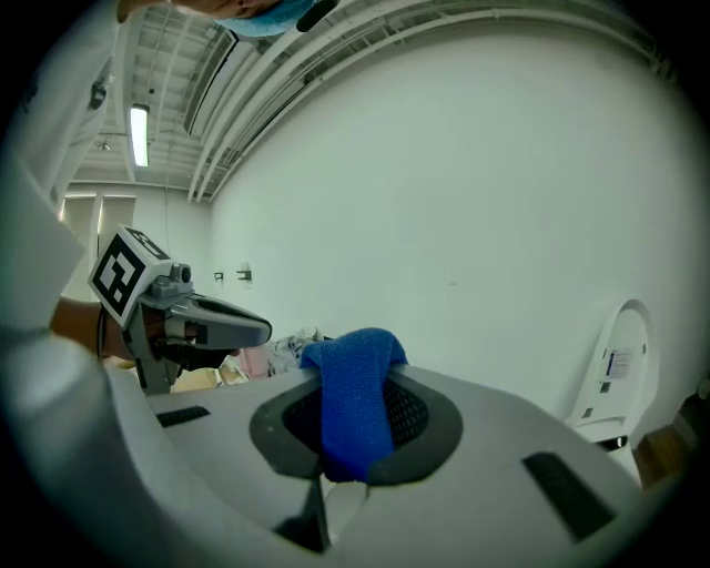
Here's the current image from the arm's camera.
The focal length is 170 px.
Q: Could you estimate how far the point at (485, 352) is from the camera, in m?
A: 0.527 m
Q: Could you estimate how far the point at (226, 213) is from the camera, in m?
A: 2.036 m
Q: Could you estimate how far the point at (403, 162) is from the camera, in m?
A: 0.671 m
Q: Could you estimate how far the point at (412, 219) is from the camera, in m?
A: 0.674 m
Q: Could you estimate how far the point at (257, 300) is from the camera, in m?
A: 1.465 m
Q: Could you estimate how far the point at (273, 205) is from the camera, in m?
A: 1.265 m
